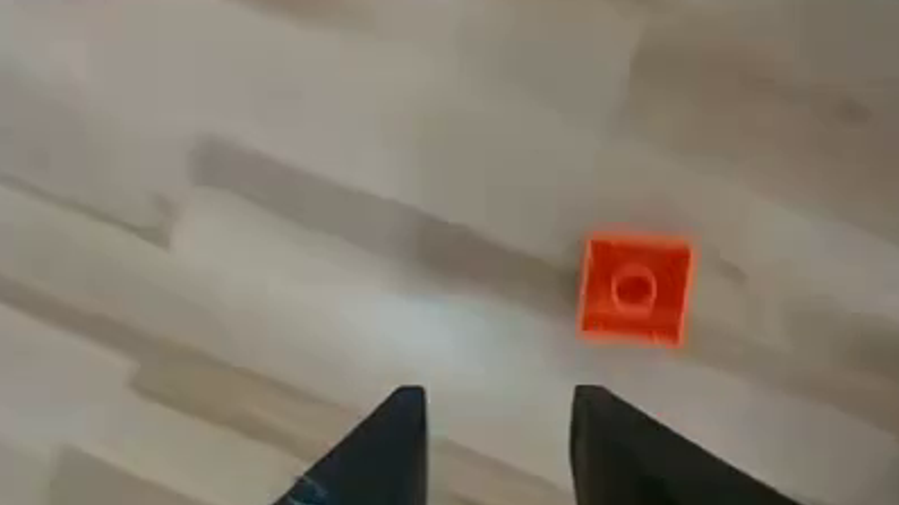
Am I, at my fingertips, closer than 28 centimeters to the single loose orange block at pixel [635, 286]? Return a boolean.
True
